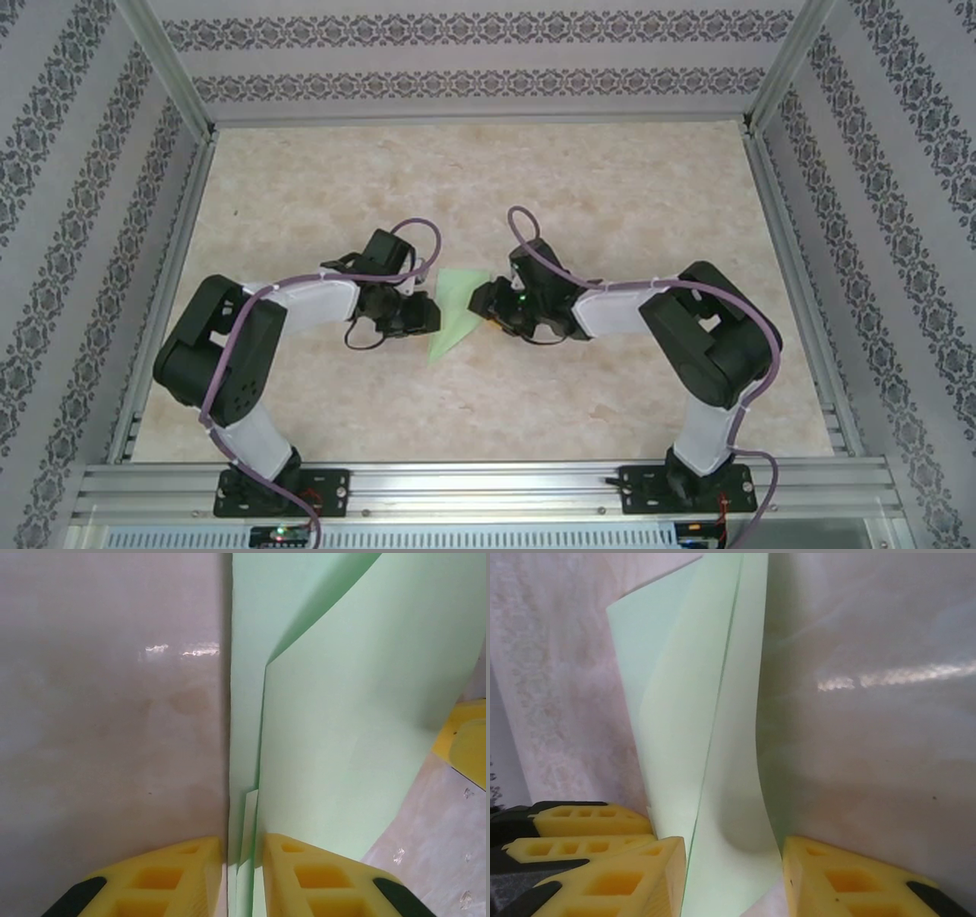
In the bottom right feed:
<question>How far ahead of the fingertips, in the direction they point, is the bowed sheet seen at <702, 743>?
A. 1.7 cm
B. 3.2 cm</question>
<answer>B</answer>
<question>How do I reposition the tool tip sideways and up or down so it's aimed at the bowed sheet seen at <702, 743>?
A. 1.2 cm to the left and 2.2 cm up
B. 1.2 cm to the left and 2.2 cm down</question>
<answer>A</answer>
